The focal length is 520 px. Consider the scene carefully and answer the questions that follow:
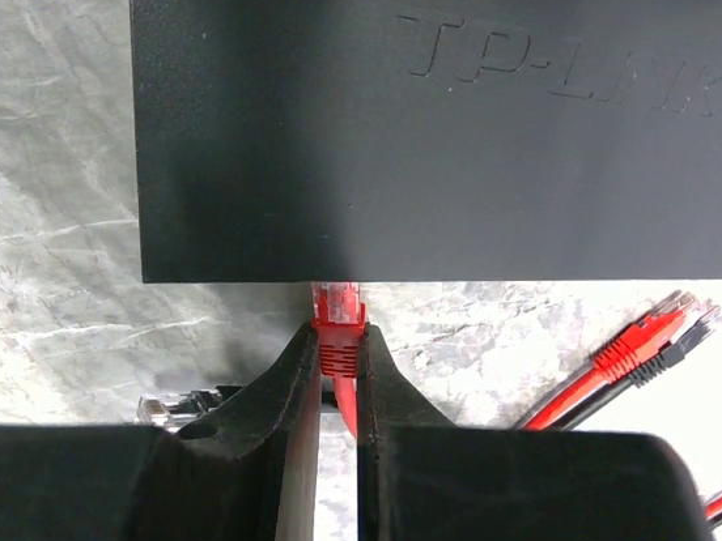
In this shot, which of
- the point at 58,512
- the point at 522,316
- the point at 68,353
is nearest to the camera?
the point at 58,512

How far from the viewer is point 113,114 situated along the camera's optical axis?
0.103 meters

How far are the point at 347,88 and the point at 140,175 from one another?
0.050 m

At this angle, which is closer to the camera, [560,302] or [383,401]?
[383,401]

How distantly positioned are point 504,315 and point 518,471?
14.2 centimetres

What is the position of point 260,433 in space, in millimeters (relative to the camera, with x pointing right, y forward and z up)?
(-14, 73, -23)

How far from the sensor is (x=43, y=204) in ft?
0.358

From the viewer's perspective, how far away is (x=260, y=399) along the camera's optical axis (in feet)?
0.293

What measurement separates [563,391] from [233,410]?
155 mm

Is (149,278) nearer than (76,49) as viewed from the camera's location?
No

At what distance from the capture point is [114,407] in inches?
5.75

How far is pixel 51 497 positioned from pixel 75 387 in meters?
0.124

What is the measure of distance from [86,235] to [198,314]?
34mm

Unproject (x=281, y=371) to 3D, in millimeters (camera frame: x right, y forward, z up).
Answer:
(-16, 104, -20)

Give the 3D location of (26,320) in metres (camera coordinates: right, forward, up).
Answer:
(-0.081, 0.124, -0.012)

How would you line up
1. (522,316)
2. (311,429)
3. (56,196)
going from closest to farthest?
(311,429)
(56,196)
(522,316)

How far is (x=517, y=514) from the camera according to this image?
0.031 metres

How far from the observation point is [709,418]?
0.847 feet

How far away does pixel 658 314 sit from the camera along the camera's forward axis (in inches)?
7.38

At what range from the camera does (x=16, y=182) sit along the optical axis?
105 millimetres

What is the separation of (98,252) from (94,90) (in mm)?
37

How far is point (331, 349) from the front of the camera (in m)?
0.119
